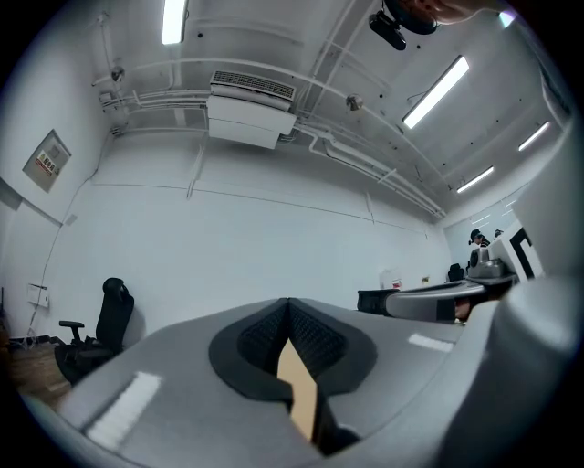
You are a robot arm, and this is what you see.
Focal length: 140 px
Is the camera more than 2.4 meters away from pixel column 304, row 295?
no

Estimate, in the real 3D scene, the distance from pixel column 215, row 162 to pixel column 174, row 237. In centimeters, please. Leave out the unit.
104.2

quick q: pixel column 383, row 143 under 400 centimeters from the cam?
yes

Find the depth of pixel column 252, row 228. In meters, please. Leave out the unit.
1.338

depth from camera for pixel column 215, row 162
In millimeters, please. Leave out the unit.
1504

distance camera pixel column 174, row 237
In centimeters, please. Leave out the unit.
103.2

